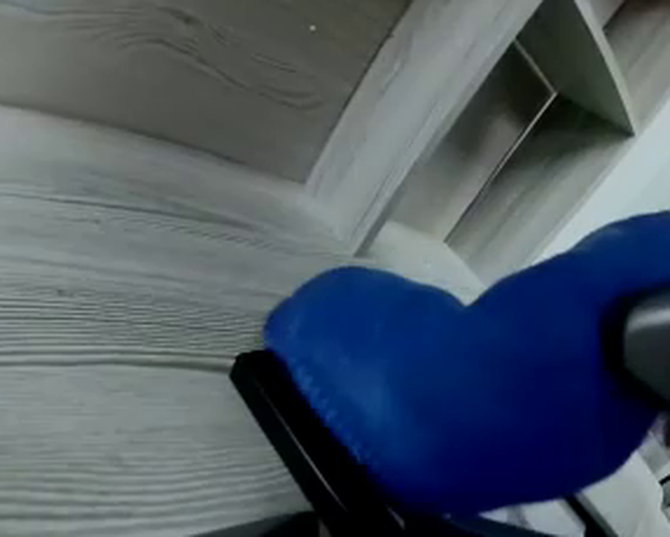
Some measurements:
- Which is further into the scene, the surface at (x=542, y=496) or the surface at (x=173, y=309)? Tell me briefly.
- The surface at (x=173, y=309) is deeper.
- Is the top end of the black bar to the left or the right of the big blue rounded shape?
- Left
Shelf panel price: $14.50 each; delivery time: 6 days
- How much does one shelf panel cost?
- $14.50 each
- Order the surface at (x=288, y=281) and the surface at (x=241, y=507) by distance to the camera: which is closest? Tell me briefly.
- The surface at (x=241, y=507) is nearer.
- Less than 21 cm from the camera: is that where the surface at (x=540, y=201) is?
- No
- delta depth the surface at (x=561, y=201) vs the point at (x=498, y=384) (cm)? Tell me briefly.
- Just about 32.1 cm.
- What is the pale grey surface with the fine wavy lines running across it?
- It is a surface with a wood-grain finish.
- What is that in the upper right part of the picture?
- It is a set of open shelves with dividers.
